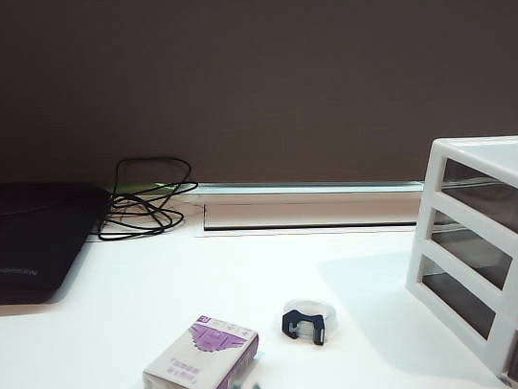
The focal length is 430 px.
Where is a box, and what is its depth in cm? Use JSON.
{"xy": [188, 379], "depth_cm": 29.4}
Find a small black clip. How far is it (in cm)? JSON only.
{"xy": [294, 315], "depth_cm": 38.3}
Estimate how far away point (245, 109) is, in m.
0.631
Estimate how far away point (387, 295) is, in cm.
45.0
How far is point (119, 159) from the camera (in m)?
0.637
